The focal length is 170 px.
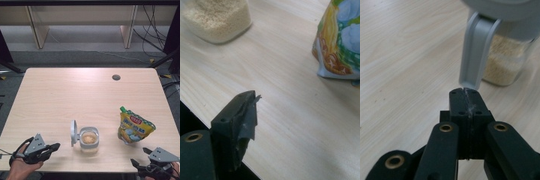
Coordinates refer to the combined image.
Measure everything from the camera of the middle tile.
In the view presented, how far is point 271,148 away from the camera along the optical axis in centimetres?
14.1

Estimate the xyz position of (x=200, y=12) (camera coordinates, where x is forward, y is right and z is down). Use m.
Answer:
(0.205, -0.079, -0.090)

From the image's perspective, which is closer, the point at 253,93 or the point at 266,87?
the point at 253,93

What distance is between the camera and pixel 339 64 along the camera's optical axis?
139 millimetres

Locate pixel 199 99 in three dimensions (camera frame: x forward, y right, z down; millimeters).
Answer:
(181, -71, 9)

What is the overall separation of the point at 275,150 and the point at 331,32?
0.114 m

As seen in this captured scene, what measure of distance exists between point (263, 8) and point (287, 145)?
8.70 inches

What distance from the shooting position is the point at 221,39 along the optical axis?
218mm

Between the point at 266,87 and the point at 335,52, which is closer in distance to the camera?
the point at 335,52

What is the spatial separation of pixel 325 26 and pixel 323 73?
4.6 centimetres

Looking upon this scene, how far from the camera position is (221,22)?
20.6cm

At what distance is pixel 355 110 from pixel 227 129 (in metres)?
0.126

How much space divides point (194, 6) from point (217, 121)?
0.184m

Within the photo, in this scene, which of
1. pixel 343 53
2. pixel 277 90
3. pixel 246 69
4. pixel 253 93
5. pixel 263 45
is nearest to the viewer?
pixel 253 93

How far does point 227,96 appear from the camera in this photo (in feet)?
0.584

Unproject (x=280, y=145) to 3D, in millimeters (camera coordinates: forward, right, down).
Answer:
(141, 9, 47)

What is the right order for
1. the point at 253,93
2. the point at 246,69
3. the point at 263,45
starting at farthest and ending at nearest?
the point at 263,45, the point at 246,69, the point at 253,93

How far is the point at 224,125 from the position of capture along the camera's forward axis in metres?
0.068

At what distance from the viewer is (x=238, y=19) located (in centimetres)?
21.6

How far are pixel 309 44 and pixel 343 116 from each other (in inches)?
4.07

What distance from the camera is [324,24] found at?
0.155 metres

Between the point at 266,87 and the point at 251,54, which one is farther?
the point at 251,54

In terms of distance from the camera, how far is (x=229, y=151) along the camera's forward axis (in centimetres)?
7.0
